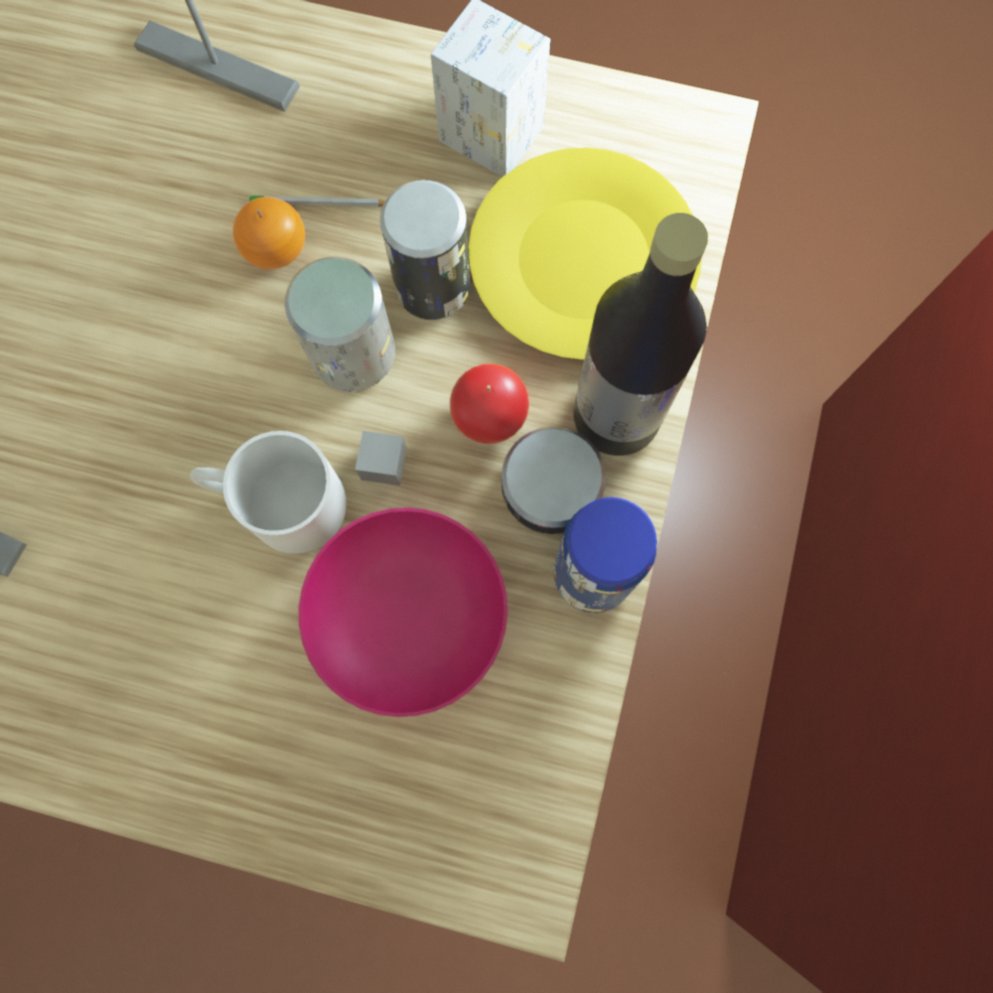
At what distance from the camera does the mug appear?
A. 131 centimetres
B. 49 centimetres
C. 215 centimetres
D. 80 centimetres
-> D. 80 centimetres
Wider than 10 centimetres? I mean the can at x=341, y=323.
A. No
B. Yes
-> A. No
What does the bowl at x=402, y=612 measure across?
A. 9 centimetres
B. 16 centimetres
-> B. 16 centimetres
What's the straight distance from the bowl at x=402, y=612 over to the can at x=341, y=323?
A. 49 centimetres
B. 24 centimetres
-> B. 24 centimetres
